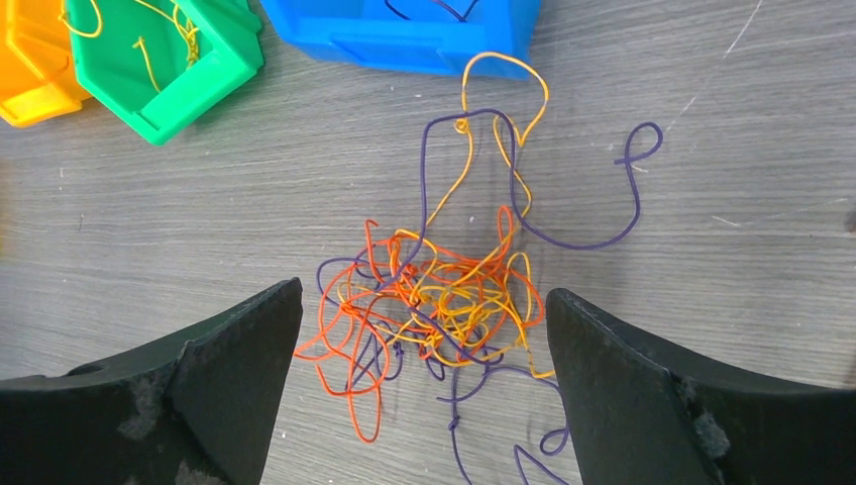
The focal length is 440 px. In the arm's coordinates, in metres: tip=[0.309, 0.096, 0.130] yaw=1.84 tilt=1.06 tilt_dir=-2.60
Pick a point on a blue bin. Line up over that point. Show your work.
Blue bin: at (346, 30)
Spot straight below the gripper: (513, 293)
Error right in the picture ≈ -0.076 m
Error up in the picture ≈ 0.148 m
Picture right, in the arm's axes = (cos(yaw), sin(yaw)) = (cos(1.84), sin(1.84)) = (-0.266, 0.964)
Picture up, in the arm's axes = (-sin(yaw), cos(yaw)) = (-0.964, -0.266)
Move = error right · picture right + error up · picture up = -0.076 · (-0.266, 0.964) + 0.148 · (-0.964, -0.266) = (-0.122, -0.113) m
Goal = tip + move = (0.309, 0.096) + (-0.122, -0.113) = (0.187, -0.017) m
Distance to move = √((-0.122)² + (-0.113)²) = 0.166 m
Lined up before moving (within 0.02 m)? 0.166 ≥ 0.02, so no
